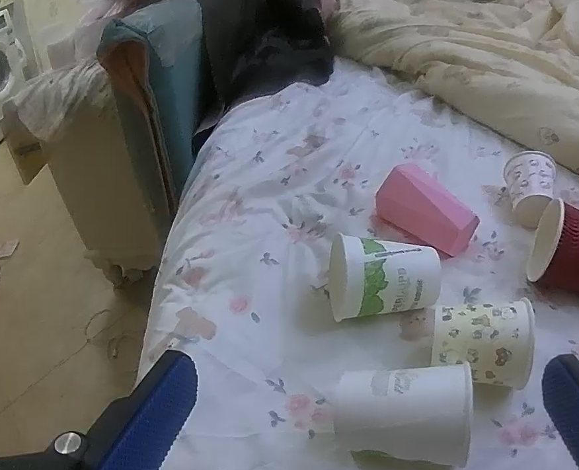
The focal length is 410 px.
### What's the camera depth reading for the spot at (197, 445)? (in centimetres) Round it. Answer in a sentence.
Looking through the camera, the spot at (197, 445) is about 25 cm away.

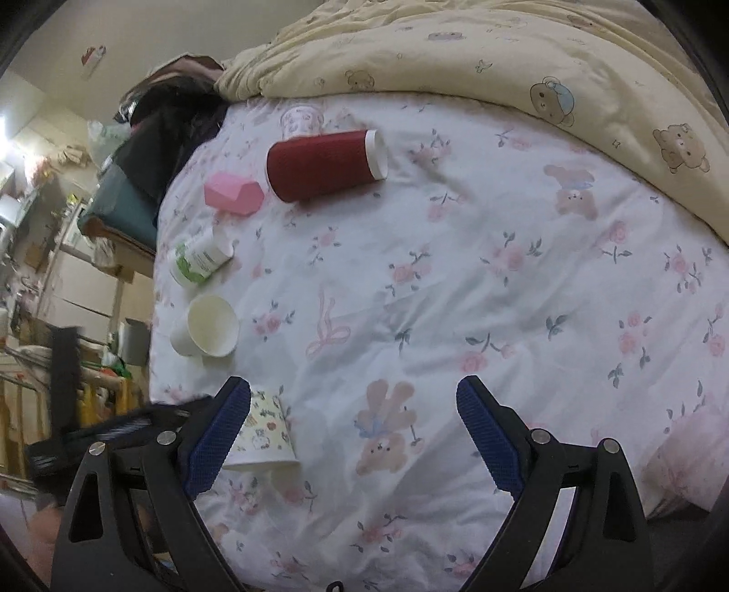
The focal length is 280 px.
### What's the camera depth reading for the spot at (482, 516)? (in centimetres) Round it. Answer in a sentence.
Looking through the camera, the spot at (482, 516) is about 14 cm away.

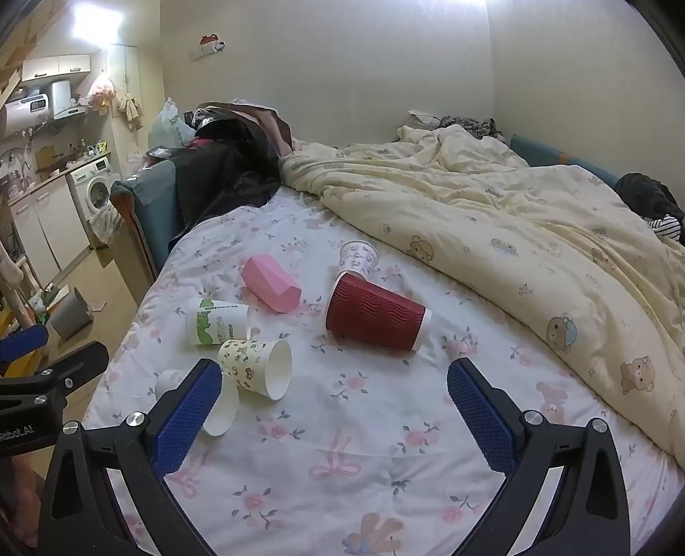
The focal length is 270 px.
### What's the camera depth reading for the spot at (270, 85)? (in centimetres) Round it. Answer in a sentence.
Looking through the camera, the spot at (270, 85) is about 127 cm away.

